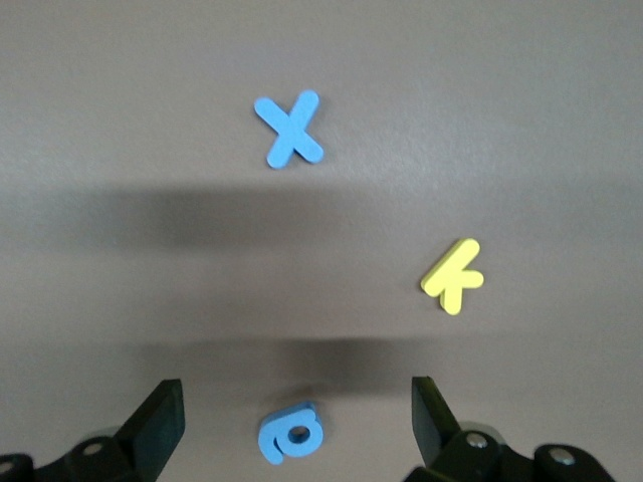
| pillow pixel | Not in view |
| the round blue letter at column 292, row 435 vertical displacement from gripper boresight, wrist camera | 4.2 centimetres down |
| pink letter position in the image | Not visible |
